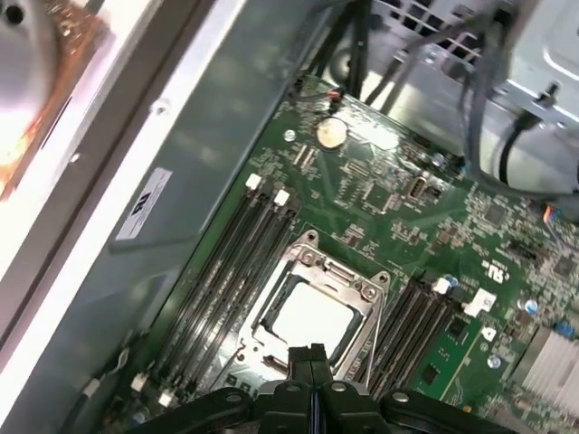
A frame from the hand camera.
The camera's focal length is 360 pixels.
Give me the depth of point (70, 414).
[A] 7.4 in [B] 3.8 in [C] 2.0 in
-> A
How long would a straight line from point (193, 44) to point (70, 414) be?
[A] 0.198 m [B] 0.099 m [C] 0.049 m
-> A
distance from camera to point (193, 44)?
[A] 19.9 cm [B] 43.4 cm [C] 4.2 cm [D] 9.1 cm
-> D
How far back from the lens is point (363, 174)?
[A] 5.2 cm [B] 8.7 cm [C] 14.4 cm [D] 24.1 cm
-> D
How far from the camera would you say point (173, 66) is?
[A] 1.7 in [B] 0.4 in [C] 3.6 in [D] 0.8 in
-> C
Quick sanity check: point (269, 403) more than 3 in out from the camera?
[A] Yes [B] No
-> A
